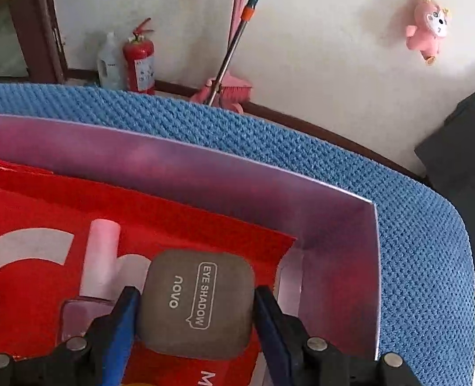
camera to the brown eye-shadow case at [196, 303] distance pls Approx. 101mm
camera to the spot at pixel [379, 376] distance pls Approx. 60mm
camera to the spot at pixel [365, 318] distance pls Approx. 90mm
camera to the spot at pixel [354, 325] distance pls Approx. 95mm
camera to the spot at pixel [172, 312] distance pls Approx. 98mm
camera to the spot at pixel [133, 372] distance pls Approx. 107mm
